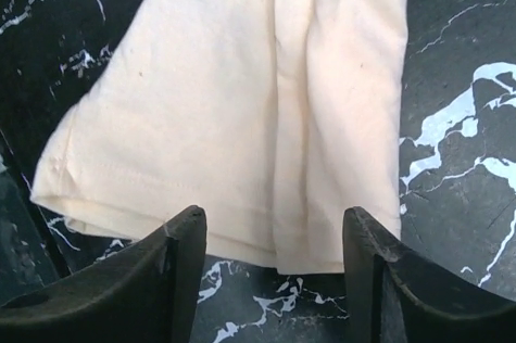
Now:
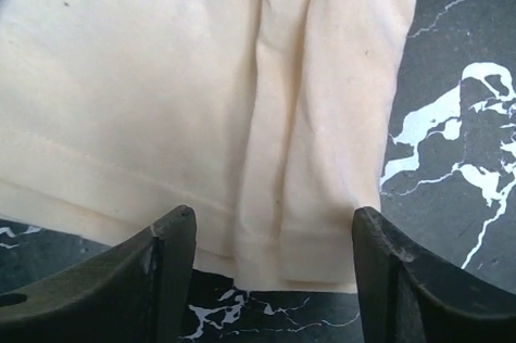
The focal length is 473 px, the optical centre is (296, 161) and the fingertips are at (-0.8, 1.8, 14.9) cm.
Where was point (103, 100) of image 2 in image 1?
[173, 138]
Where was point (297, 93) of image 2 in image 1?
[308, 108]
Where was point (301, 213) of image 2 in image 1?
[322, 205]
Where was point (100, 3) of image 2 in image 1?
[163, 69]
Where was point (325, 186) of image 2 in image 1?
[338, 181]
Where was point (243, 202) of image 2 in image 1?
[277, 202]
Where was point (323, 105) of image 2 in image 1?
[327, 113]
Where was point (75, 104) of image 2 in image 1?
[153, 144]
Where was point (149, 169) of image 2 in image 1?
[210, 186]
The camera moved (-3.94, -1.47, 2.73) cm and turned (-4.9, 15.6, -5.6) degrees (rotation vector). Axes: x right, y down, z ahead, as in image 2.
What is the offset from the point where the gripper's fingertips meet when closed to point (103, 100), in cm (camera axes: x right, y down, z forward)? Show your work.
Same point in image 1: (173, 138)
Lens distortion: small
Without the rotation = (173, 138) rotated by (4.9, -15.6, 5.6) degrees = (25, 71)
Shift in x = 25 - 103 = -78 px
Pixels from centre = 25 - 296 = -271 px
Depth = (focal length · move right - pixels from centre · move ahead) / shift = (473 · (-3.94) - (-271) · 2.73) / (-78) = (-1863.62 - (-739.83)) / (-78) = -1123.79 / (-78) = 14.4 cm
Right of the camera = (x - centre x) · depth / focal length = (103 - 296) · 14.4 / 473 = -5.9 cm
Down from the camera = (y - centre y) · depth / focal length = (100 - 161) · 14.4 / 473 = -1.9 cm
Offset = (right, down, depth) - fingertips = (-5.9, -1.9, 14.4) - (-0.8, 1.8, 14.9) = (-5.1, -3.7, -0.5) cm
If I closed now, would that point be between the fingertips? no
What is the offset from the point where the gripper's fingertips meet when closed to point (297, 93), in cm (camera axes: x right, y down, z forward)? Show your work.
Same point in image 1: (308, 108)
Lens distortion: small
Without the rotation = (308, 108) rotated by (4.9, -15.6, 5.6) degrees = (184, 59)
Shift in x = 184 - 297 = -113 px
Pixels from centre = 184 - 296 = -112 px
Depth = (focal length · move right - pixels from centre · move ahead) / shift = (473 · (-3.94) - (-112) · 2.73) / (-113) = (-1863.62 - (-305.76)) / (-113) = -1557.86 / (-113) = 13.8 cm
Right of the camera = (x - centre x) · depth / focal length = (297 - 296) · 13.8 / 473 = 0.0 cm
Down from the camera = (y - centre y) · depth / focal length = (93 - 161) · 13.8 / 473 = -2.0 cm
Offset = (right, down, depth) - fingertips = (0.0, -2.0, 13.8) - (-0.8, 1.8, 14.9) = (0.8, -3.8, -1.1) cm
If I closed now, would that point be between the fingertips? no
